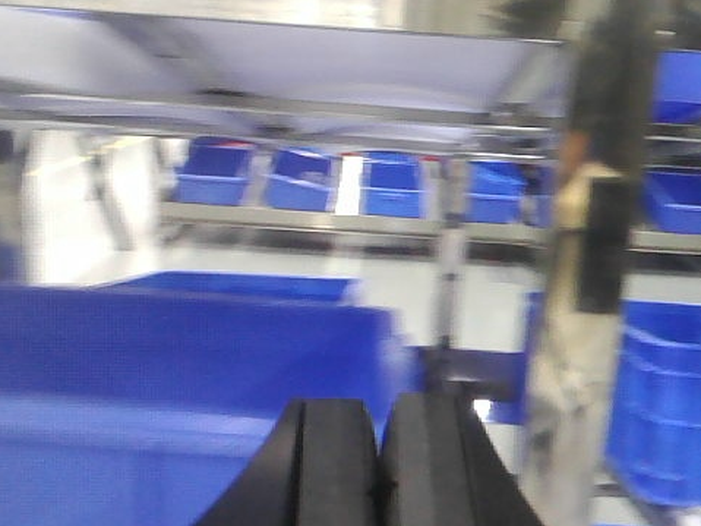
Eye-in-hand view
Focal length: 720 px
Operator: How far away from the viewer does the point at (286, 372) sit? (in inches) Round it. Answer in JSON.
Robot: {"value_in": 27}
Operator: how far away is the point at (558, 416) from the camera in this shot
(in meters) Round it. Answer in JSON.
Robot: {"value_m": 0.34}
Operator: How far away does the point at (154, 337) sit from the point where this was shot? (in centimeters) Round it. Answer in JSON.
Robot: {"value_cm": 69}
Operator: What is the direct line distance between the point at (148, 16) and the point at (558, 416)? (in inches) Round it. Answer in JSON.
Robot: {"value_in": 10}
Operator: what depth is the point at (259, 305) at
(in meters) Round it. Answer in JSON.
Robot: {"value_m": 0.67}
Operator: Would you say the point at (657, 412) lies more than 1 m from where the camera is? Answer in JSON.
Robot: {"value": false}
